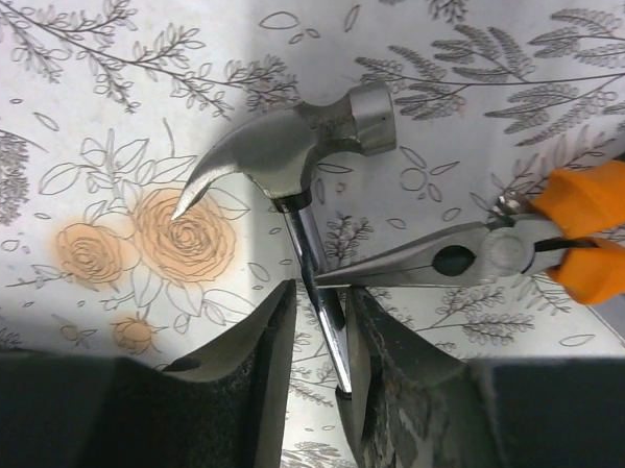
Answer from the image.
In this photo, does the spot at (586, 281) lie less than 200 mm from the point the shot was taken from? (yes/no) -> Yes
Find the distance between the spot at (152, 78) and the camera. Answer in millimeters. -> Around 130 mm
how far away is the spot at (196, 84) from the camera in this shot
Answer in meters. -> Around 0.129 m
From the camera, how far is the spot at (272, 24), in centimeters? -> Around 11.9 cm
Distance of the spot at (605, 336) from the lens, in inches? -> Around 5.7 in
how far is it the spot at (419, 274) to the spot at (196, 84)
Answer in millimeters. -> Around 91 mm
